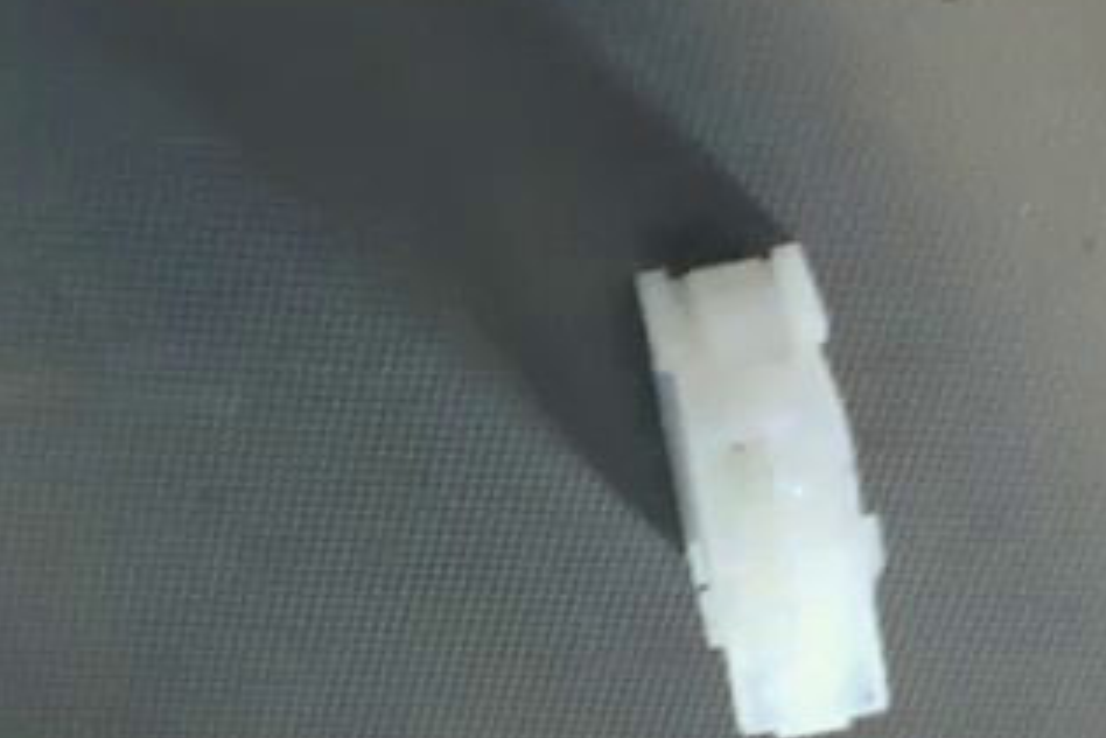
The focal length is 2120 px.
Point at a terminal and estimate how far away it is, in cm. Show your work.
Location: (768, 491)
Edges: (726, 265), (822, 731)
Size in pixels = sqrt((822 - 726)**2 + (731 - 265)**2) = 476 px
Physical size ~ 3.1 cm
Distance = focal length * physical size / size in pixels = 2120 * 3.1 / 476 = 13.8 cm
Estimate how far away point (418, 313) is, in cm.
14.8
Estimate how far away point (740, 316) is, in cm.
13.7
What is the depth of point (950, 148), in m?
0.143
